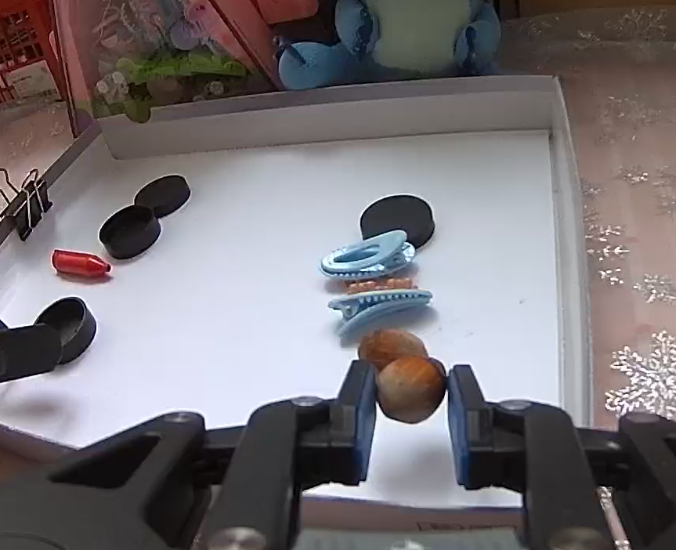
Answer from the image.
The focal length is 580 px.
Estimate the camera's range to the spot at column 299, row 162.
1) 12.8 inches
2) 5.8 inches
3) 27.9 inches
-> 1)
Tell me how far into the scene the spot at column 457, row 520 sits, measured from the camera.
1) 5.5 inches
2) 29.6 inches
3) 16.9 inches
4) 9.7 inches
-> 1)
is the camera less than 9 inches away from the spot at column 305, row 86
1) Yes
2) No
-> 2)
